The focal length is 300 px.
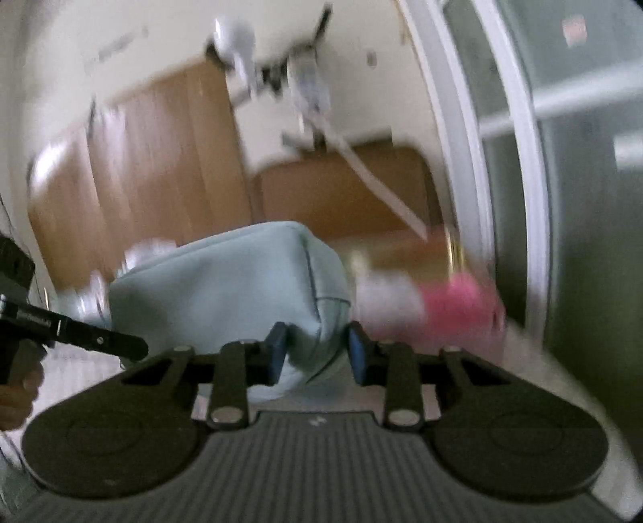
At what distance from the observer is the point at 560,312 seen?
0.279 m

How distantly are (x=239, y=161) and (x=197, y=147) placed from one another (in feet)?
0.318

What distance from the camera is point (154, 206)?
22.37 inches

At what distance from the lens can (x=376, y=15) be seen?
0.458 metres

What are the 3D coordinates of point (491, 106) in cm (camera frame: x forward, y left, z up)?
(39.2, -29.2, 25.9)

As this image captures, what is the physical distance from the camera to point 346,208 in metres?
0.518

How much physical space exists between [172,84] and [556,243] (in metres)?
0.735

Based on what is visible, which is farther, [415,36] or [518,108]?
[415,36]

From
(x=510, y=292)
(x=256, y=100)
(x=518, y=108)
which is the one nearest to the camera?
(x=518, y=108)

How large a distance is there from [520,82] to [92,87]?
0.904 metres

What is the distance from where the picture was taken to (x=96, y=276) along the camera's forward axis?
0.604 metres

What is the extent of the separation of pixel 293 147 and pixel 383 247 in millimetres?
254

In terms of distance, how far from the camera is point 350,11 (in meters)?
0.458

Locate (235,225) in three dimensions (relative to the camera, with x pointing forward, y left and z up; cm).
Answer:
(56.0, 16.1, 6.7)

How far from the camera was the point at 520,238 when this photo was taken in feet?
1.331

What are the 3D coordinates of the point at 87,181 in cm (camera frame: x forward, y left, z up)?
(57.8, 59.9, 20.3)

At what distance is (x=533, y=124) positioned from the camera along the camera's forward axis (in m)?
0.252

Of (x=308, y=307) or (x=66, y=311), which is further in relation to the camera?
(x=66, y=311)

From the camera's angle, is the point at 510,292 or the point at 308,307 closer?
the point at 308,307

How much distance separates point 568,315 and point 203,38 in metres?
0.810

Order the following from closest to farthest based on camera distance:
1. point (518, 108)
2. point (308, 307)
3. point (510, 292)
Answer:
1. point (308, 307)
2. point (518, 108)
3. point (510, 292)

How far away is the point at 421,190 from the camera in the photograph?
498 millimetres

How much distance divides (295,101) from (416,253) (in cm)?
32.1
